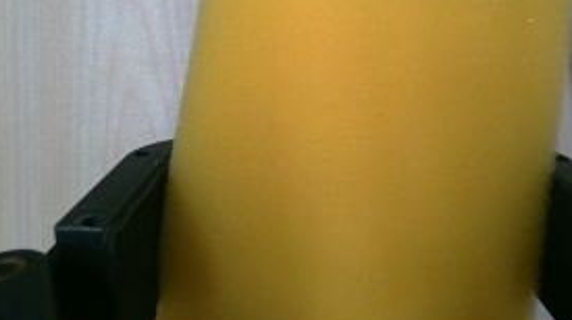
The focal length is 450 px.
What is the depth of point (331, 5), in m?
0.074
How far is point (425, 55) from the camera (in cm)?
7.4
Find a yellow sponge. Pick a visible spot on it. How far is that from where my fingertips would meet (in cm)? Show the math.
Where the fingertips would meet: at (332, 159), depth ≈ 11.2 cm
Yellow sponge: at (371, 142), depth ≈ 7.5 cm
Ahead = object depth − fingertip depth = 7.5 − 11.2 = -3.7 cm
Right of the fingertips ≈ 0.3 cm
Down from the fingertips ≈ -0.5 cm
Straight-line distance = √(ahead² + right² + down²) = √((-3.7)² + 0.3² + (-0.5)²) = 3.7 cm
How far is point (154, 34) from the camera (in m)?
0.159
